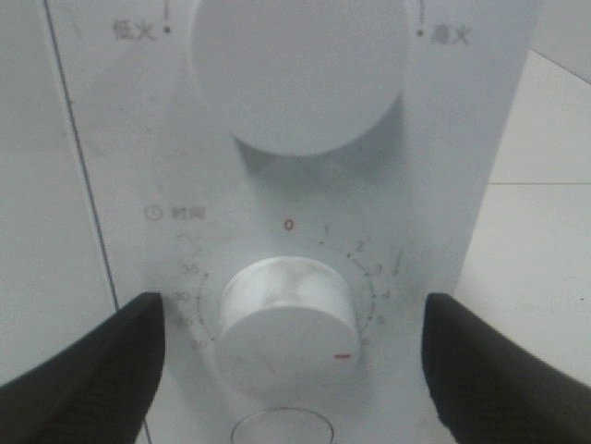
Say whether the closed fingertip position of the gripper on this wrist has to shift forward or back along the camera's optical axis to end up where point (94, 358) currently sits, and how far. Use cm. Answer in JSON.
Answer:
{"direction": "back", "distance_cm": 3.8}

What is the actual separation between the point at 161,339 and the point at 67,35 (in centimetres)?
6.9

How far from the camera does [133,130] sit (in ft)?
0.325

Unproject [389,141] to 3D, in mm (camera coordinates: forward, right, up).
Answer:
(102, 21, 14)

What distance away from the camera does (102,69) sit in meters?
0.092

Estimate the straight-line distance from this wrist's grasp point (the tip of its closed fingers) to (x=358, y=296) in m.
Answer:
0.019

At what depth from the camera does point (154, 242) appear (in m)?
0.115

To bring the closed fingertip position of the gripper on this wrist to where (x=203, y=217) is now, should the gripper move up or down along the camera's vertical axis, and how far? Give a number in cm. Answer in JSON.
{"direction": "up", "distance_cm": 2.8}

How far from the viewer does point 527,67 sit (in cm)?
72.6

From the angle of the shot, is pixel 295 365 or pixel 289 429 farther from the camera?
pixel 289 429

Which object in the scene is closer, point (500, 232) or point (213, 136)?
point (213, 136)

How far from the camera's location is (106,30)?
8.8 centimetres

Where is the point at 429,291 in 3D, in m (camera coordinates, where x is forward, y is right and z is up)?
(0.128, 0.037, -0.024)

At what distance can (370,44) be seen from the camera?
7.5 cm

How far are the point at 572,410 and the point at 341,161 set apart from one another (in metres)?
0.062

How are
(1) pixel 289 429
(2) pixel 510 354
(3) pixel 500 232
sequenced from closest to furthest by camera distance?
(2) pixel 510 354 < (1) pixel 289 429 < (3) pixel 500 232

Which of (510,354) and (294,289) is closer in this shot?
(510,354)

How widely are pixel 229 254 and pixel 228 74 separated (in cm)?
5.4

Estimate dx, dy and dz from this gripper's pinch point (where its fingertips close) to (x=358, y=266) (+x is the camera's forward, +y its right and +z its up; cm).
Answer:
(0.1, 1.6, 1.5)

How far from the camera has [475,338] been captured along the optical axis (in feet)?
0.309

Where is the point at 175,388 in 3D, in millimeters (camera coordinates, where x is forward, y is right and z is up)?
(146, -37, -58)

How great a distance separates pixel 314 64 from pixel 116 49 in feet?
0.134

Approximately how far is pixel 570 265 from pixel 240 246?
0.293 meters

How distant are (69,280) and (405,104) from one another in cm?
9.5

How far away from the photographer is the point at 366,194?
0.359 feet

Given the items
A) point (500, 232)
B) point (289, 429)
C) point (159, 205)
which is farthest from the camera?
point (500, 232)

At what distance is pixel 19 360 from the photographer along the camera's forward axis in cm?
13.7
